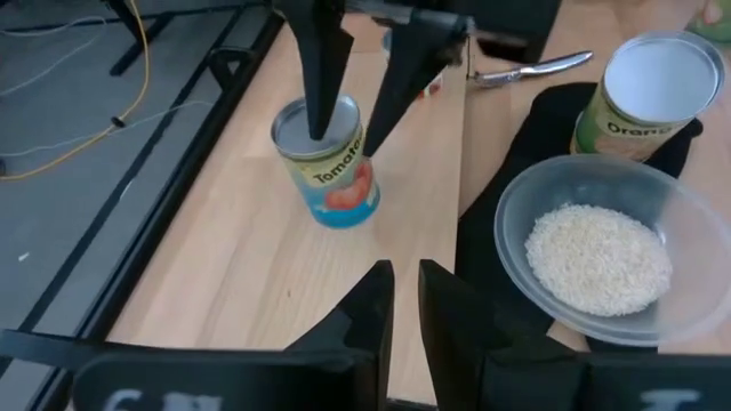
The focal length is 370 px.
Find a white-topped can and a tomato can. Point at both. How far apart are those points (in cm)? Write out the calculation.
White-topped can: pixel (660, 83), depth: about 24.9 cm
Tomato can: pixel (328, 166), depth: about 26.1 cm
Difference across the image: about 23.4 cm
Depth difference = 26.1 - 24.9 = 1.2 cm
Distance = sqrt(difference across the image^2 + depth difference^2) = sqrt(23.4^2 + 1.2^2) = 23.4 cm
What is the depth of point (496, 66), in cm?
49.6
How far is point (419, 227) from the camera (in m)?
0.321
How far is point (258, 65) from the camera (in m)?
0.599
